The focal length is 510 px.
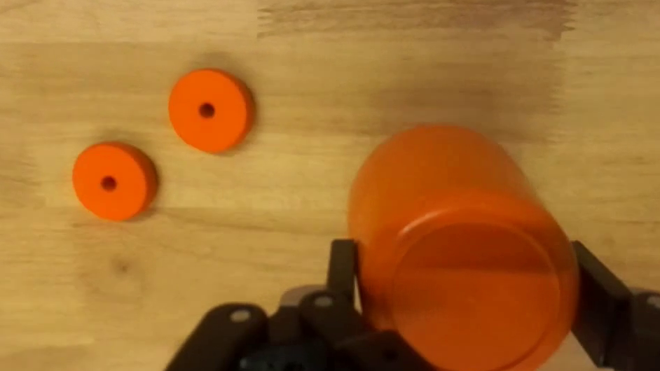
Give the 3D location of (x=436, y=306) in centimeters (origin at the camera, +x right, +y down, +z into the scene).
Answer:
(2.7, 3.1, 12.9)

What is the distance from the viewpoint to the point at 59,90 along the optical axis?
246 millimetres

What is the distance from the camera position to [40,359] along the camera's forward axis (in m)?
0.281

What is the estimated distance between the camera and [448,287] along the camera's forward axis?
128mm

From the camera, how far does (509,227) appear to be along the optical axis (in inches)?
4.84

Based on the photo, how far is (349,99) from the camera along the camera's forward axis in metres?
0.233

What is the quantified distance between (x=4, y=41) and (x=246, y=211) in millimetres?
131

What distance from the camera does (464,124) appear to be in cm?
22.9

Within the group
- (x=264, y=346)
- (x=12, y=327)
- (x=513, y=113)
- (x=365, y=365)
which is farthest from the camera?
(x=12, y=327)

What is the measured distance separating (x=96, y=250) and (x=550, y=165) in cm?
22.3

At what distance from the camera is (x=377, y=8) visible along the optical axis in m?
0.223

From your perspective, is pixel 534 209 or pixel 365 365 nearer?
pixel 365 365

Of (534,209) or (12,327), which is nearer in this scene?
(534,209)

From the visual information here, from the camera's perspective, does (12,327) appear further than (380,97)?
Yes

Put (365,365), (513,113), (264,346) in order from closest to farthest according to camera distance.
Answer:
(365,365) → (264,346) → (513,113)

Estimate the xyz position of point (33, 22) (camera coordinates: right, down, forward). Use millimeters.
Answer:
(-131, -72, 240)

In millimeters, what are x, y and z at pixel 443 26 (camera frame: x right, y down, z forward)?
(49, -68, 222)

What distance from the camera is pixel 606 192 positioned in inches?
9.05

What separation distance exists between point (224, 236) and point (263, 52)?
0.294 feet

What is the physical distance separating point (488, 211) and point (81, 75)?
200 mm

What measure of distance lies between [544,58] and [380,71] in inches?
2.81

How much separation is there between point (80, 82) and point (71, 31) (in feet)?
0.072

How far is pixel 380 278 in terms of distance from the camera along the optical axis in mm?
130
